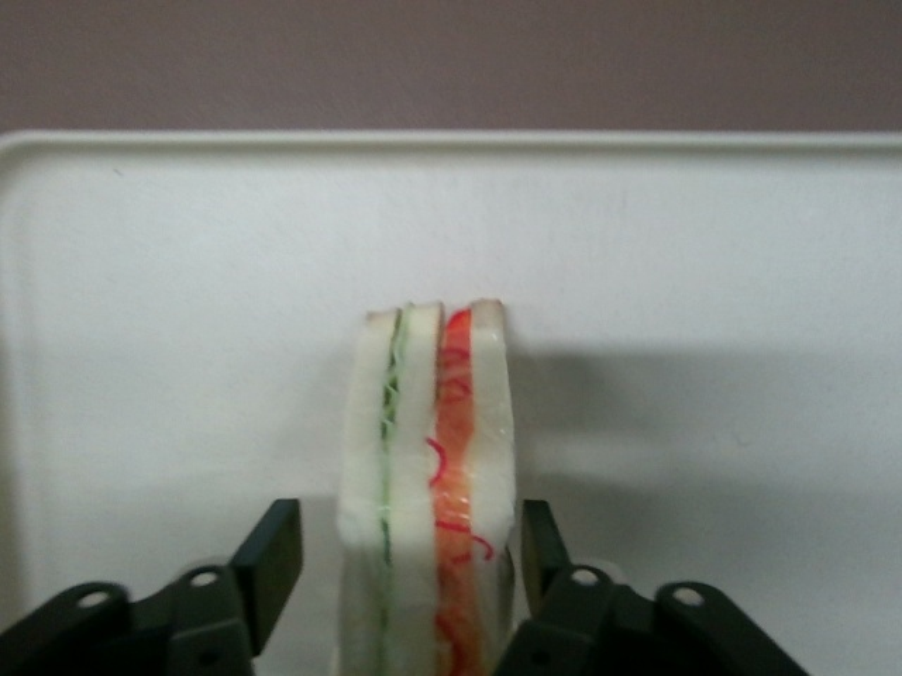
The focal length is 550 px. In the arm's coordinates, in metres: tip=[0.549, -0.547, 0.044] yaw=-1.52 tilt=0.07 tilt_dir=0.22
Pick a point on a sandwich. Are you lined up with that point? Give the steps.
Sandwich: at (427, 480)
Spot straight below the gripper: (414, 520)
Gap right in the picture ≈ 0.005 m
Gap up in the picture ≈ 0.019 m
Picture right, in the arm's axes = (cos(yaw), sin(yaw)) = (cos(-1.52), sin(-1.52)) = (0.051, -0.999)
Picture up, in the arm's axes = (-sin(yaw), cos(yaw)) = (0.999, 0.051)
Move = gap right × picture right + gap up × picture up = 0.005 × (0.051, -0.999) + 0.019 × (0.999, 0.051) = (0.019, -0.004) m
Target = tip + move = (0.549, -0.547) + (0.019, -0.004) = (0.568, -0.551) m
Length of the move = √(0.019² + (-0.004)²) = 0.019 m
Lined up (within 0.02 m)? 0.019 < 0.02, so yes
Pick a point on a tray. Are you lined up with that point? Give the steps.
Tray: at (171, 280)
Spot straight below the gripper: (414, 520)
Gap right in the picture ≈ -0.090 m
Gap up in the picture ≈ 0.073 m
Picture right, in the arm's axes = (cos(yaw), sin(yaw)) = (cos(-1.52), sin(-1.52)) = (0.051, -0.999)
Picture up, in the arm's axes = (-sin(yaw), cos(yaw)) = (0.999, 0.051)
Move = gap right × picture right + gap up × picture up = -0.090 × (0.051, -0.999) + 0.073 × (0.999, 0.051) = (0.068, 0.094) m
Target = tip + move = (0.549, -0.547) + (0.068, 0.094) = (0.617, -0.453) m
Length of the move = √(0.068² + 0.094²) = 0.116 m
Lined up (within 0.02 m)? 0.116 ≥ 0.02, so no
